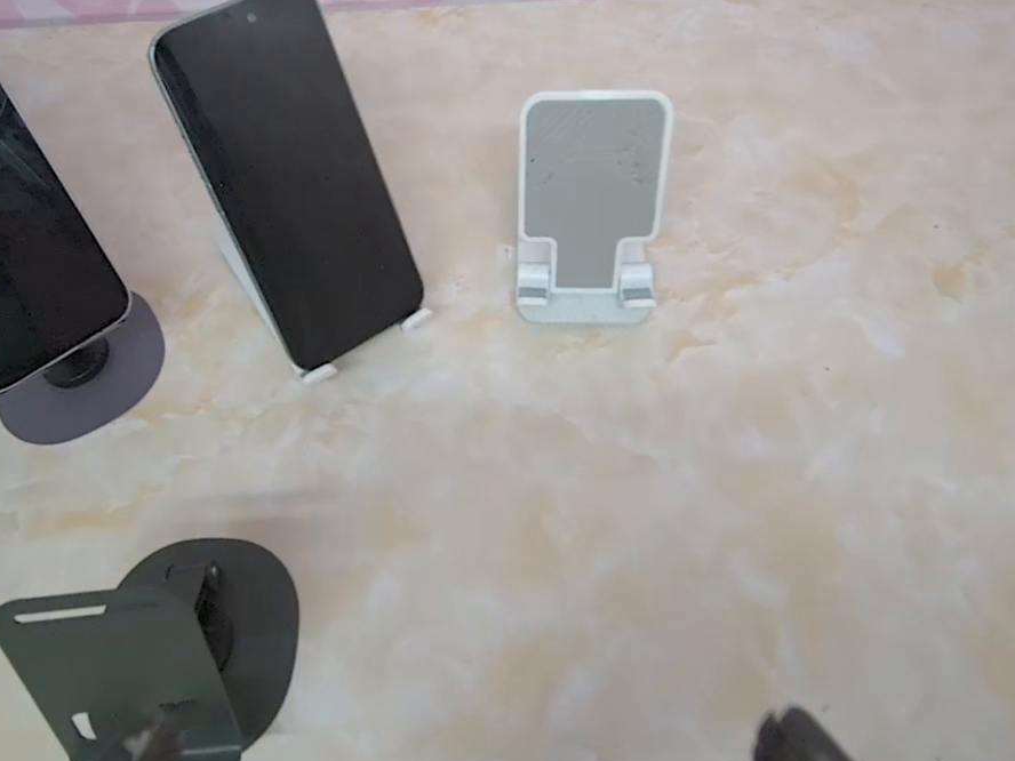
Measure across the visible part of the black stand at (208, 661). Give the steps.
Actual size ≈ 9.7 cm
Endpoints: (46, 719), (297, 630)
Size in the image = √((297 − 46)² + (719 − 630)²) = 266 px
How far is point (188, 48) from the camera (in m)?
0.298
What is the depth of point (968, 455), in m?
0.337
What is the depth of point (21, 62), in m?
0.527
